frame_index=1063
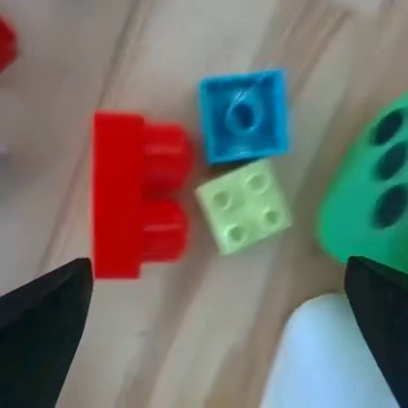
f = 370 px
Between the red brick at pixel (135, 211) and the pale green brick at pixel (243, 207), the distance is 4.4 centimeters.
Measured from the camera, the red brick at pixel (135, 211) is 13.6 centimeters away.
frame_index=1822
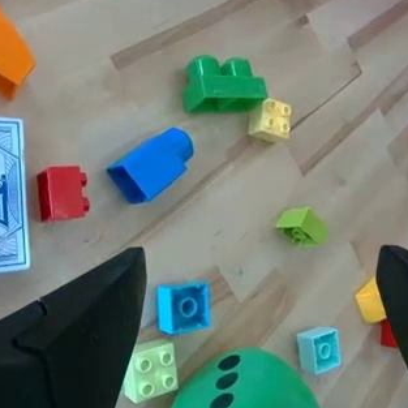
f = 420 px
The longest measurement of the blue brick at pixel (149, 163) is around 6.1 centimeters.
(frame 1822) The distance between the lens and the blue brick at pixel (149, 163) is 28.5 centimeters.
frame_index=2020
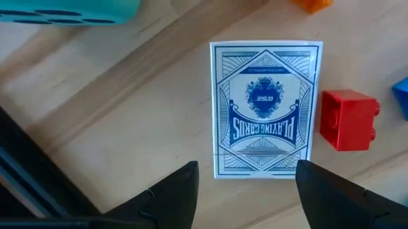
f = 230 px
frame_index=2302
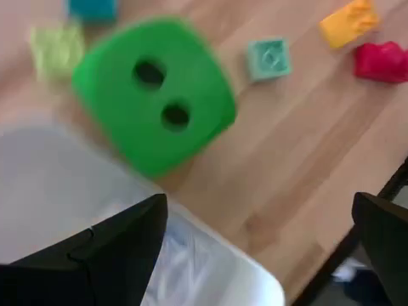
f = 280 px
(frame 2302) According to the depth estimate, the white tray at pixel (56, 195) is 20.7 centimeters from the camera.
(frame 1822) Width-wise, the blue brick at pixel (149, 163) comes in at 3.4 centimeters.
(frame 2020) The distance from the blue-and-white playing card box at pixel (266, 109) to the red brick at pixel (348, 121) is 4.8 centimeters.
